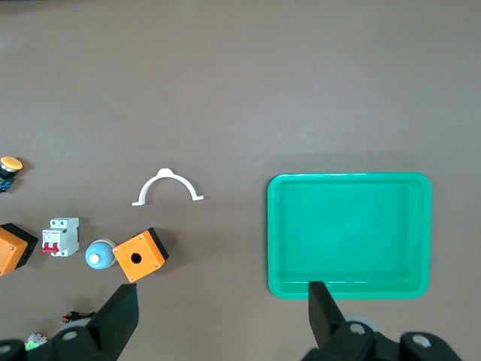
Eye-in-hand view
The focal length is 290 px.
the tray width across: 13.0 inches
